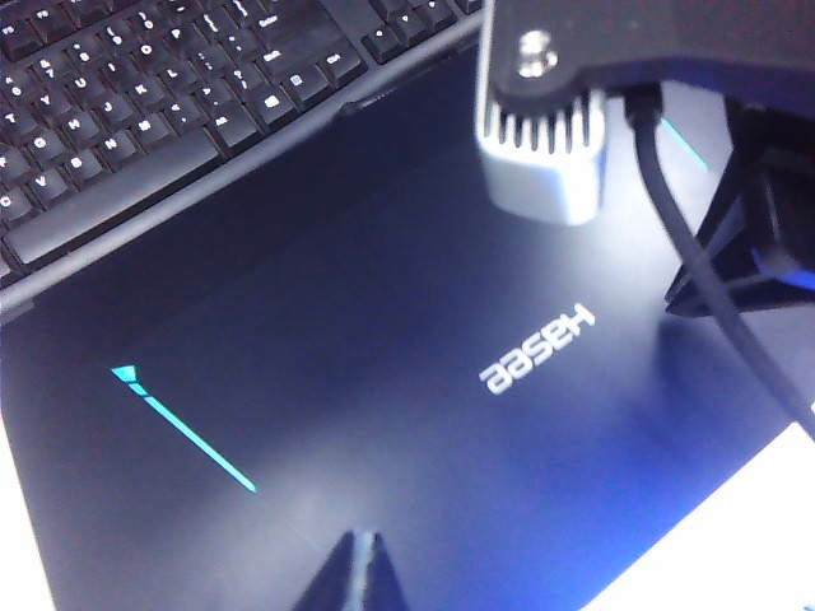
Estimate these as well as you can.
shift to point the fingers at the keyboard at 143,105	5 in to the left and 1 in up
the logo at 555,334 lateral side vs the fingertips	right
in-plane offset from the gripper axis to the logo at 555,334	3 in to the right and 2 in down
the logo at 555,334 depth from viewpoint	10 in
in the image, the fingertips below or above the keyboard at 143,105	below
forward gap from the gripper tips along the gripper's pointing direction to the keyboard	10 in
